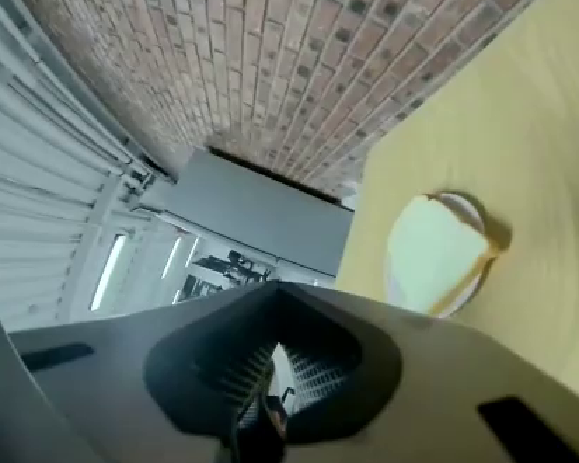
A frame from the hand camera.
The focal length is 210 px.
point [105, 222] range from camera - 2.42 metres
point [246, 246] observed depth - 1.44 metres
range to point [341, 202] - 1.69 metres
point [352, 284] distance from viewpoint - 0.41 metres
